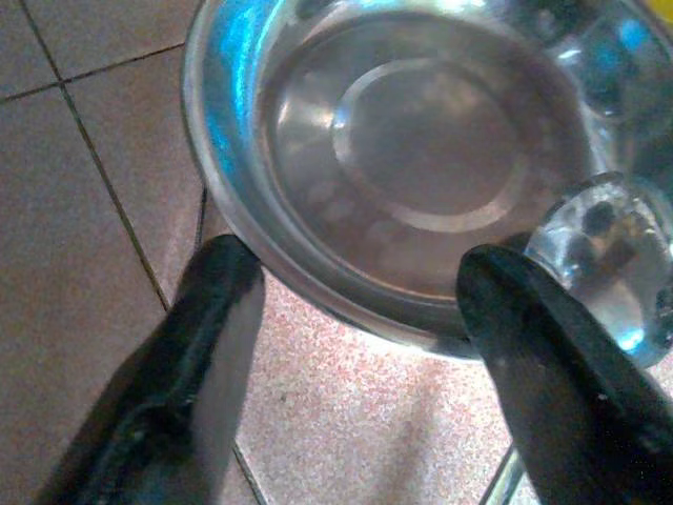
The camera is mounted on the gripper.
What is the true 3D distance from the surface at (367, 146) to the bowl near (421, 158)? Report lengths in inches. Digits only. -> 0.8
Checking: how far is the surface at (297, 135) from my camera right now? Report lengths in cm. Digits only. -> 14.5
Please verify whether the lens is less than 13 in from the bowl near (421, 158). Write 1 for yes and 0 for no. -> 1
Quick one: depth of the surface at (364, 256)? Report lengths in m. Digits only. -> 0.128
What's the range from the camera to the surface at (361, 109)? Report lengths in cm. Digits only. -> 15.2
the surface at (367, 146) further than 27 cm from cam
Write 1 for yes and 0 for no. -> 0
